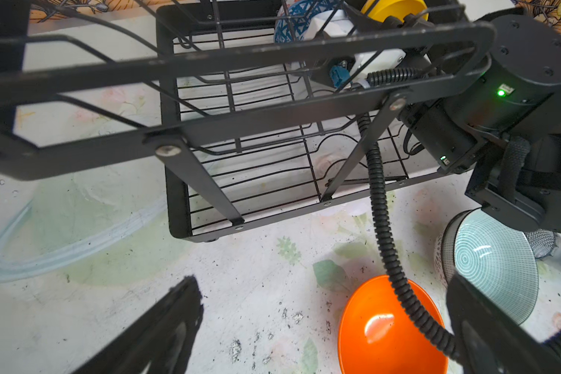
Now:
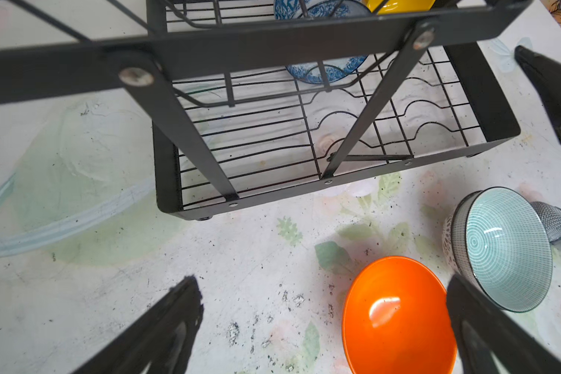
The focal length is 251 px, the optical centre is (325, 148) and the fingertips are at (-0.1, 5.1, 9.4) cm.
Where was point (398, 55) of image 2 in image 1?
[379, 112]
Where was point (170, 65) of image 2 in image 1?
[193, 138]
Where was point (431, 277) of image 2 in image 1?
[423, 294]
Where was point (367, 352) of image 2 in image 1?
[362, 367]
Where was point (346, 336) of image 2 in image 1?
[342, 352]
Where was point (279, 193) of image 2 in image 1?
[280, 216]
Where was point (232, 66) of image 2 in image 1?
[242, 133]
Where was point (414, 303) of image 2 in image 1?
[407, 320]
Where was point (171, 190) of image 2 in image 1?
[181, 215]
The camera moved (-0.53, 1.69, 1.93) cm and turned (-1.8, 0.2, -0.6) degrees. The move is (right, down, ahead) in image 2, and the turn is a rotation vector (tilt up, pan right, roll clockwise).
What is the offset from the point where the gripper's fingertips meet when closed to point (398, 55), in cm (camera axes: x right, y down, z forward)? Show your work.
In image 1: (379, 112)
Lens distortion: small, but non-square pixels can throw off triangulation
Depth ~ 10.1 cm
Right of the camera ~ 3.0 cm
Down from the camera ~ -3.5 cm
From the fingertips = (right, down, depth) - fingertips = (3.0, -3.5, 10.1) - (-0.1, 5.1, 9.4) = (3.1, -8.6, 0.7) cm
Is that point where the fingertips would close? no
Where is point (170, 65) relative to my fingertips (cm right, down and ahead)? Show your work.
In image 1: (193, 138)
Lens distortion: small
Without the rotation = (193, 138) rotated by (1.8, -0.2, 0.6) degrees = (192, 129)
Disparity in y = 129 - 65 = 64 px
Pixels from centre = 129 - 148 = -19 px
Depth = (focal length * move down - pixels from centre * move ahead) / disparity = (251 * 1.69 - (-19) * 1.93) / 64 = (424.19 - (-36.67)) / 64 = 460.86 / 64 = 7.2 cm
Right of the camera ~ -4.4 cm
Down from the camera ~ -2.2 cm
From the fingertips = (right, down, depth) - fingertips = (-4.4, -2.2, 7.2) - (-0.1, 5.1, 9.4) = (-4.3, -7.3, -2.2) cm
Is that point where the fingertips would close? no
